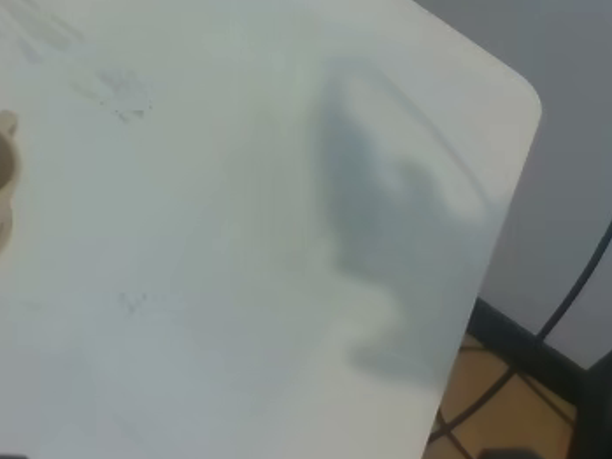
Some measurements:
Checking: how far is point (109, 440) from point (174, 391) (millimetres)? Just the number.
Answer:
46
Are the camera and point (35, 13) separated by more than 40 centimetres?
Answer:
Yes
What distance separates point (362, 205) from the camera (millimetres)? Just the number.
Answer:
650
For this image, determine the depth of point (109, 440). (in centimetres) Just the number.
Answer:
47
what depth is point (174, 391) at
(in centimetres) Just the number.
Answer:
51
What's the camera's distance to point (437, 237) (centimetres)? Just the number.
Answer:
66
